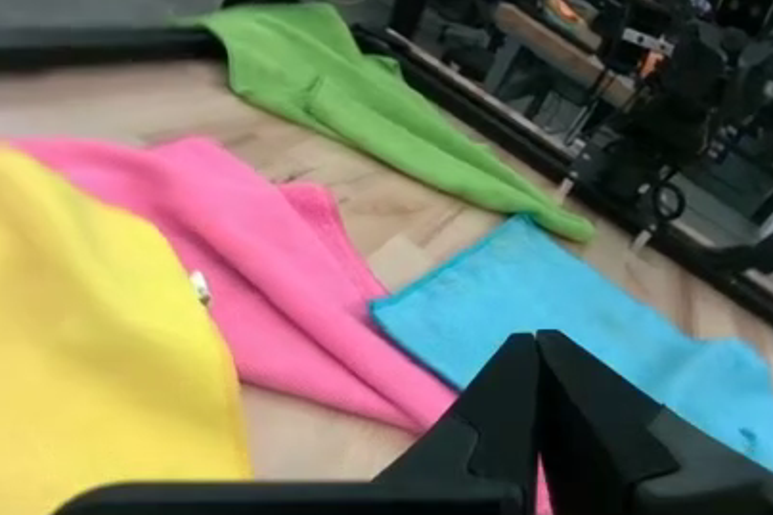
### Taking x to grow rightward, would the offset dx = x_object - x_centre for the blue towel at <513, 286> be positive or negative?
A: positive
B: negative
A: positive

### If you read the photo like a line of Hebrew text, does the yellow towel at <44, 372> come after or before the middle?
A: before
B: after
B: after

